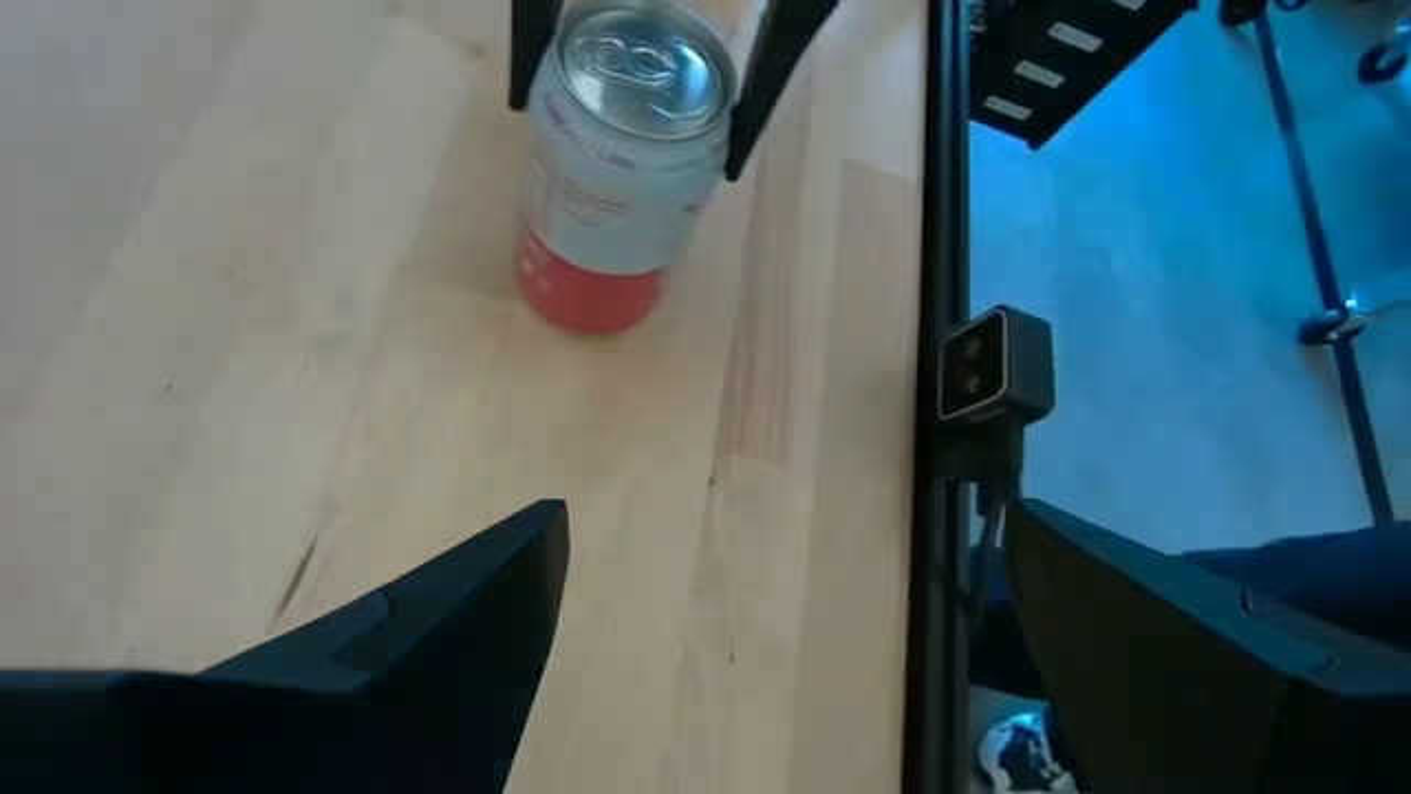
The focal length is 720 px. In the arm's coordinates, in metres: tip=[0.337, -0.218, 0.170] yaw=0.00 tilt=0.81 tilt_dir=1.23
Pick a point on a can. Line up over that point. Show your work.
Can: pixel (633, 78)
Where the gripper would land: (583, 635)
Gap right in the image ≈ -0.017 m (as if seen from straight overhead; perspective puts the point's pixel right of the landing spot)
Gap up in the image ≈ 0.144 m
Image right, in the arm's axes = (cos(yaw), sin(yaw)) = (cos(0.00), sin(0.00)) = (1.000, 0.000)
Image up, in the arm's axes = (-sin(yaw), cos(yaw)) = (0.000, 1.000)
Move = gap right · image right + gap up · image up = -0.017 · (1.000, 0.000) + 0.144 · (0.000, 1.000) = (-0.017, 0.144) m
Target = tip + move = (0.337, -0.218) + (-0.017, 0.144) = (0.320, -0.074) m
Length of the move = √((-0.017)² + 0.144²) = 0.145 m
Already lined up (within 0.02 m)? 0.145 ≥ 0.02, so no
